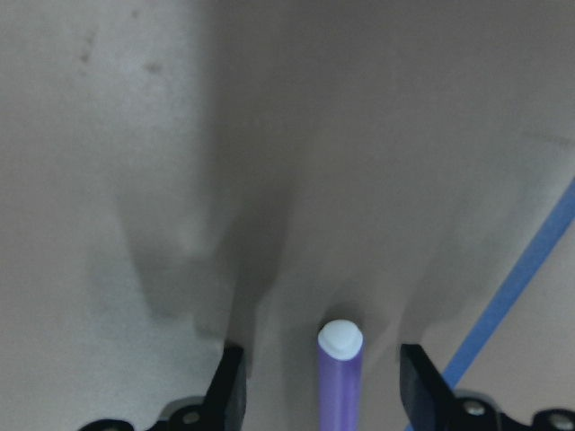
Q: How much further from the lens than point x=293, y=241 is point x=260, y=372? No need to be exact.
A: 3 cm
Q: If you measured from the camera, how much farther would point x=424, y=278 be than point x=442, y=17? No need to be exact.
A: 4 cm
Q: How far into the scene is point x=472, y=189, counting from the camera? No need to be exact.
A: 13 cm
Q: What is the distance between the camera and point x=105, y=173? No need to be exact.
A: 11 cm
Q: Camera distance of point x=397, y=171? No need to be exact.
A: 12 cm
